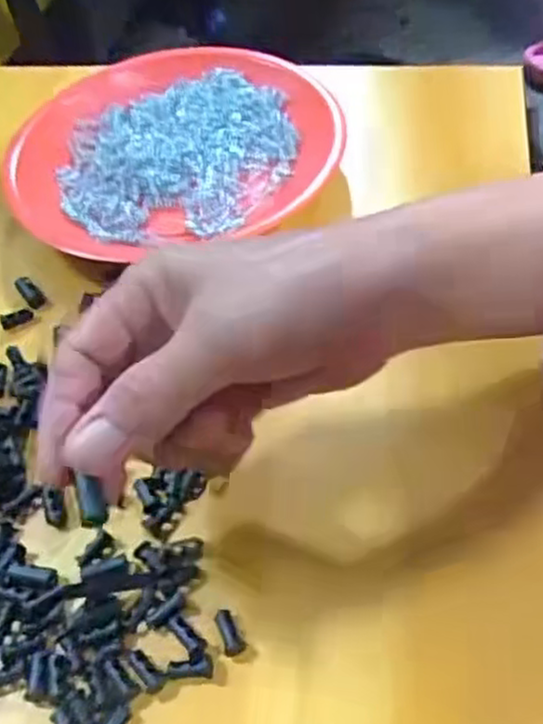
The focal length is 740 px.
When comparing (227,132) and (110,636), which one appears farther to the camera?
(227,132)

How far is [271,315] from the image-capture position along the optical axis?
244 millimetres

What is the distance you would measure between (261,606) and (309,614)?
18 millimetres

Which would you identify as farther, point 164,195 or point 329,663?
point 164,195

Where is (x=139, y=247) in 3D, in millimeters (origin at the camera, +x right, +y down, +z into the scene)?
(-73, -63, 408)

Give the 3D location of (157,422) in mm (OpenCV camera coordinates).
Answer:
(-36, 19, 237)

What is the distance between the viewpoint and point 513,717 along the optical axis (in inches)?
10.52

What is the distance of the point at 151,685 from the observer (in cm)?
27.3

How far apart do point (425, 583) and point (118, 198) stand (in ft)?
0.874

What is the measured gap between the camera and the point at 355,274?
0.820 feet

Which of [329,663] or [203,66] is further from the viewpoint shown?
[203,66]

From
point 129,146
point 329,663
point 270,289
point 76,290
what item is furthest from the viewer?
point 129,146

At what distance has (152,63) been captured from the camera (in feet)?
1.567

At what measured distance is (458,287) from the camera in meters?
0.266

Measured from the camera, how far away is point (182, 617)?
28.6cm

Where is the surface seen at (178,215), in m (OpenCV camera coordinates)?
(-0.053, -0.083, 0.417)

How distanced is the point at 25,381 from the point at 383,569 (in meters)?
0.188

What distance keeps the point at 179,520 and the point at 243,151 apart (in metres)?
0.230

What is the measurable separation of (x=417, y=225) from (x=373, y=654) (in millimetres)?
159

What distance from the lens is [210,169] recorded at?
43.2 cm

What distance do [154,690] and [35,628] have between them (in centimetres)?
5.4

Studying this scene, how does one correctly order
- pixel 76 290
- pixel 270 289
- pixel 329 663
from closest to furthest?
pixel 270 289
pixel 329 663
pixel 76 290

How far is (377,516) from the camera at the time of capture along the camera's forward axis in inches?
12.03
